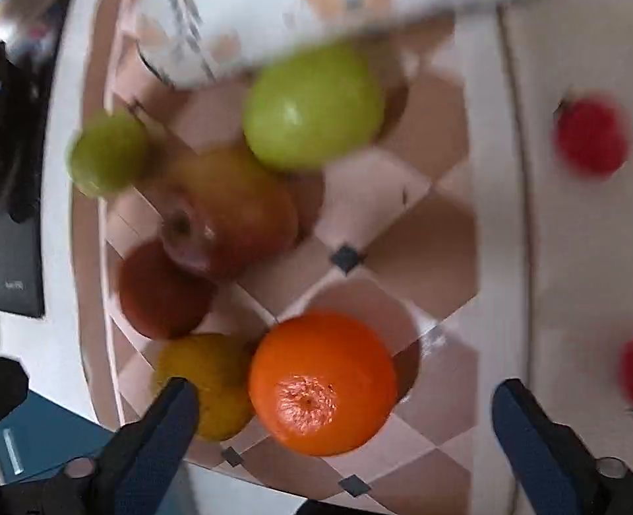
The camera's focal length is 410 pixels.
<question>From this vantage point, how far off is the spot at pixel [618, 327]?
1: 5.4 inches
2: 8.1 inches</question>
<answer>1</answer>
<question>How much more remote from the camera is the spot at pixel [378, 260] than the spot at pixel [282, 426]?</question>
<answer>1.3 inches</answer>
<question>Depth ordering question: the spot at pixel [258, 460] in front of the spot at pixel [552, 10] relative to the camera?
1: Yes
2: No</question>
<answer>2</answer>
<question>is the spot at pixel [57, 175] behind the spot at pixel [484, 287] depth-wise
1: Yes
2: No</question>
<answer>1</answer>
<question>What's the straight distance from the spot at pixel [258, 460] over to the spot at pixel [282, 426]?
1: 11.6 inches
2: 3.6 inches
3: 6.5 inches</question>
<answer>2</answer>
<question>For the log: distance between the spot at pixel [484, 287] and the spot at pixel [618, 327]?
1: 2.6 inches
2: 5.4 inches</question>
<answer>1</answer>
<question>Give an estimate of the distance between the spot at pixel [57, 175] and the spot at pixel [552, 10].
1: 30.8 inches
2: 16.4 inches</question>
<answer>2</answer>
